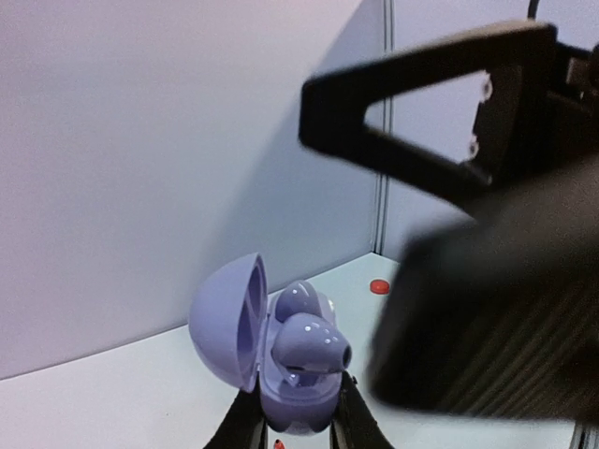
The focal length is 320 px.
What's the camera depth reading for the surface at 397,32? Roughly is fine.
Roughly 82 cm from the viewpoint.
what's the gap in depth from the surface at 386,154 to the surface at 164,393
Roughly is fine.
By about 36 cm.
Looking at this photo, is the surface at 259,340 farther from the camera than the surface at 465,30? Write 1 for yes and 0 for no.
0
So how far away from us is the surface at 290,398 in this picture? Roughly is fine.
The surface at 290,398 sits about 7 cm away.
Estimate the camera's range to the surface at 204,338. Roughly is fine.
Depth: 7 cm.
